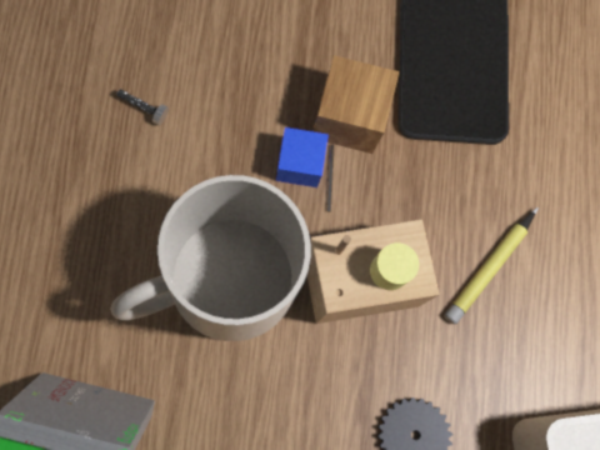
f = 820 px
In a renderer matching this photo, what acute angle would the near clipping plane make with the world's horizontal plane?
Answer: 14 degrees
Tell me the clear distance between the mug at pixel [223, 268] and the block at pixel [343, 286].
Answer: 0.7 cm
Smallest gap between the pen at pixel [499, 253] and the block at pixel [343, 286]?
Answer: 1.6 cm
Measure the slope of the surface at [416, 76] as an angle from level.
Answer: 0 degrees
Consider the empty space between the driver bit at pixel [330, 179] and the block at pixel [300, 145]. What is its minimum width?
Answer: 0.4 cm
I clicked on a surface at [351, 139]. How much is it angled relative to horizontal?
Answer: 90 degrees
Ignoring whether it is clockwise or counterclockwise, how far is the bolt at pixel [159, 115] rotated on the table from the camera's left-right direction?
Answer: 28 degrees
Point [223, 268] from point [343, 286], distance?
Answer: 9.1 cm
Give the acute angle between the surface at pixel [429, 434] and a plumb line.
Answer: 90 degrees
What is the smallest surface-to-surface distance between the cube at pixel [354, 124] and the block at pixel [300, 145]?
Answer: 0.5 cm
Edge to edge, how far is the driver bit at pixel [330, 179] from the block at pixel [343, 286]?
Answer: 2.6 cm
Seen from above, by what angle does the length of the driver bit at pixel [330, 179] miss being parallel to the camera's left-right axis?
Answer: 87 degrees
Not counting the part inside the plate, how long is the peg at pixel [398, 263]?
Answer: 2.5 cm
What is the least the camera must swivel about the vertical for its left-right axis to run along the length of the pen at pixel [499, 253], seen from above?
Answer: 51 degrees
